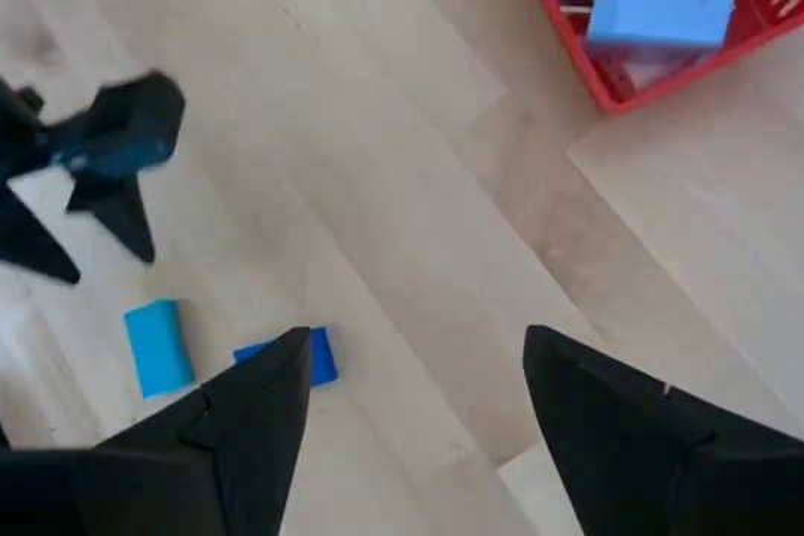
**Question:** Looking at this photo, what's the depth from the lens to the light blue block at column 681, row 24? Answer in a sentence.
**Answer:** Along the camera's viewing axis, the light blue block at column 681, row 24 is 207 mm out.

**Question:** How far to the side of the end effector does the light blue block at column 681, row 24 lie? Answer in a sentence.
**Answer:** The left/right gap between the gripper fingers and the light blue block at column 681, row 24 measures 119 mm to the right.

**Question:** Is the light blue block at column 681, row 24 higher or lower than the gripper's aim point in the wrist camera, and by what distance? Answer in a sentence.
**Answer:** The gripper's vertical error to the light blue block at column 681, row 24, expressed in its own frame, is 81 mm up.

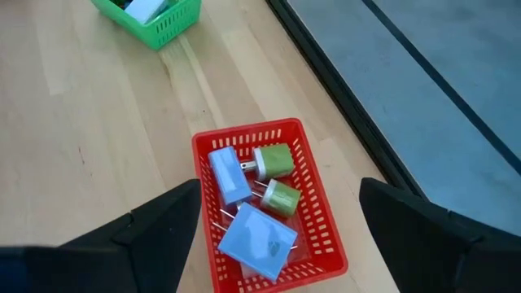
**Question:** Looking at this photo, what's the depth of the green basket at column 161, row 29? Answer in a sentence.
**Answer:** Along the camera's viewing axis, the green basket at column 161, row 29 is 345 mm out.

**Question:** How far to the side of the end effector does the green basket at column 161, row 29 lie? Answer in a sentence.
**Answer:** The left/right gap between the gripper fingers and the green basket at column 161, row 29 measures 140 mm to the left.

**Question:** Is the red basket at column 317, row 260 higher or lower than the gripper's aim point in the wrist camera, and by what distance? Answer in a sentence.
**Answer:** The gripper's vertical error to the red basket at column 317, row 260, expressed in its own frame, is 142 mm down.

